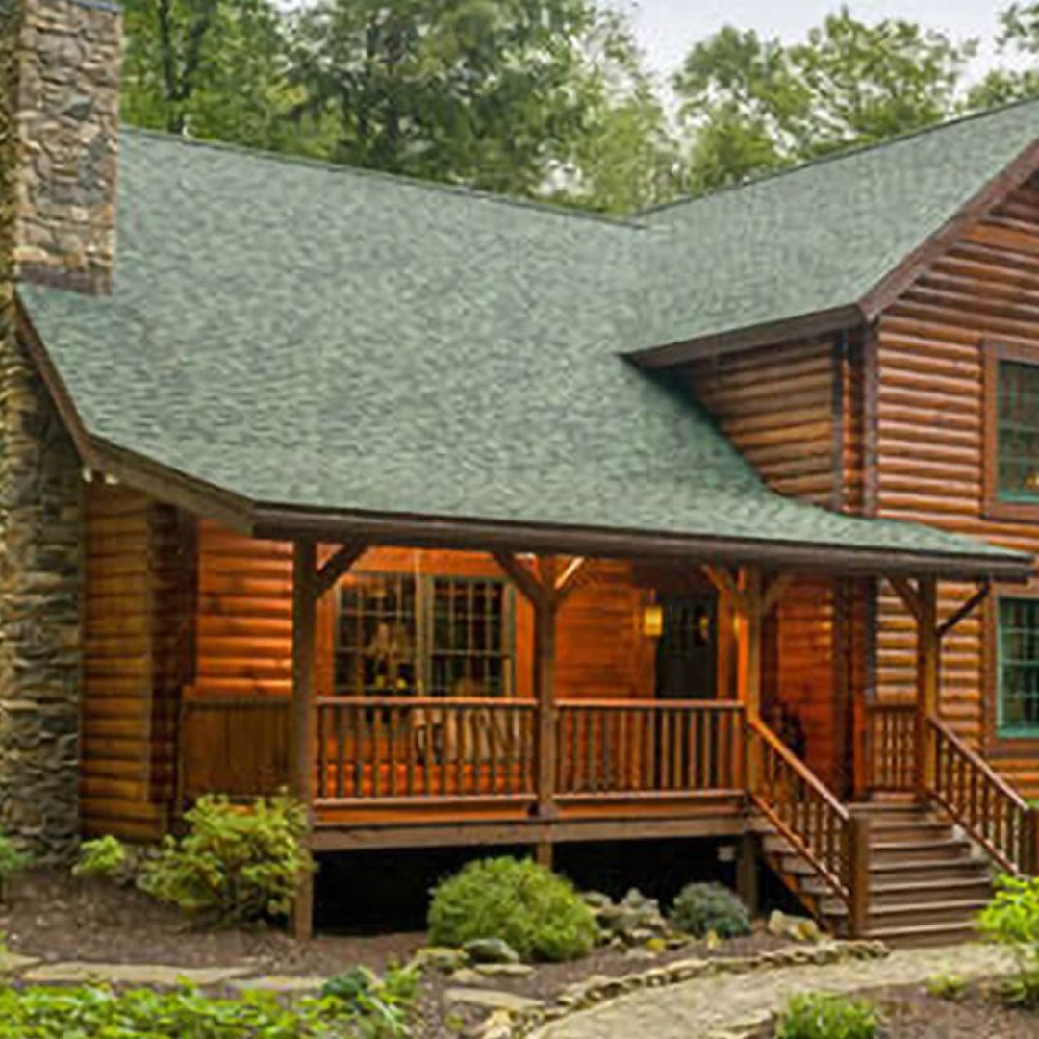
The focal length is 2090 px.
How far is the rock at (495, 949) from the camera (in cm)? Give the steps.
Opposite edges: (462, 950), (518, 951)
Real span ≈ 35.8 cm
Span in the image = sqrt((518 - 462)^2 + (951 - 950)^2) = 56 px
Distance from the camera = focal length * real span / span in the image = 2090 * 35.8 / 56 = 1336.1 cm
